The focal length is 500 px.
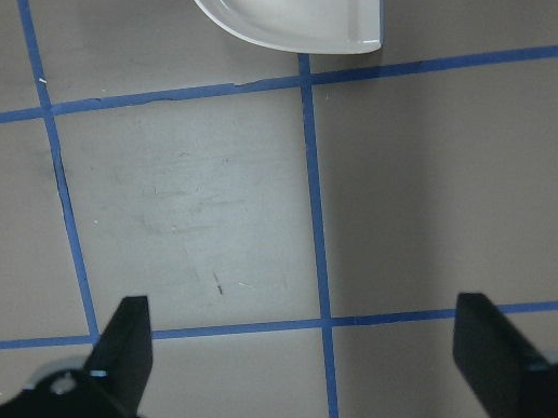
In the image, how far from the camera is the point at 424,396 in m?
0.493

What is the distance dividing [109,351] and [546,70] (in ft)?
1.473

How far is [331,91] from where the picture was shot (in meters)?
0.442

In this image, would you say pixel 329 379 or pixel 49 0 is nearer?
pixel 49 0

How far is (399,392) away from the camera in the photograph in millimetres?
493

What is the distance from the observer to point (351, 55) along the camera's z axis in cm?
43.6

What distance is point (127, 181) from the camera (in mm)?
461

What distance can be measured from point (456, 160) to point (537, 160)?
0.232 ft

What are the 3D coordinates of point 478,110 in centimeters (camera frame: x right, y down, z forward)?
(17.5, -8.7, 44.3)

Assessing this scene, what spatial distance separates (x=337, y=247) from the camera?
46.8cm

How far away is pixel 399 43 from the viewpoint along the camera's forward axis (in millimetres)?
434

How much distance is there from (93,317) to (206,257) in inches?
5.04

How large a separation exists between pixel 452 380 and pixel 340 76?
307 mm

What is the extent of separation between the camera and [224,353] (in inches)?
19.31

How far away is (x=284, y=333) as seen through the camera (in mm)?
485

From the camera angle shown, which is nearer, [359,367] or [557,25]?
[557,25]

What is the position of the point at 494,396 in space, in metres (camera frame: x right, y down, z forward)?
(0.049, 0.043, 0.117)

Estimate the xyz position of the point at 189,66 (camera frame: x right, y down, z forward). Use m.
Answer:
(-0.080, -0.127, 0.440)

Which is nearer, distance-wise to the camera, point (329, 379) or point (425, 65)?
point (425, 65)

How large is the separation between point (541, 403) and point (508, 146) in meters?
0.396

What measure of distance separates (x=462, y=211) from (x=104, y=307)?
35.0cm
